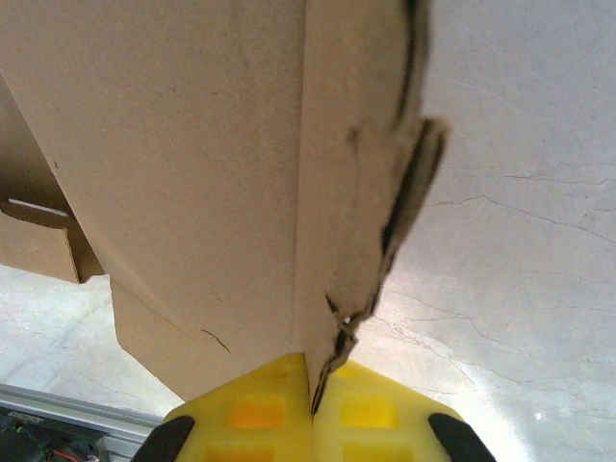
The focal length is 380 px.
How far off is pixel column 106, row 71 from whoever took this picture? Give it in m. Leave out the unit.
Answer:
0.152
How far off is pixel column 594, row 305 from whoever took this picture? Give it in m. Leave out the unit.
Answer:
0.231
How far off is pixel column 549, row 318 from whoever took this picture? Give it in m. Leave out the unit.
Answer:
0.241
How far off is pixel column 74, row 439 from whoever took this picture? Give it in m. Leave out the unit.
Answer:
0.423
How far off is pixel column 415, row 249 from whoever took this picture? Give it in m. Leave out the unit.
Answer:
0.247
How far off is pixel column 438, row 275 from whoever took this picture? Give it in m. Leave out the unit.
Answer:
0.250
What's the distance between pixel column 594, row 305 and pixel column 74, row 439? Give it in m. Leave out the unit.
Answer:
0.514
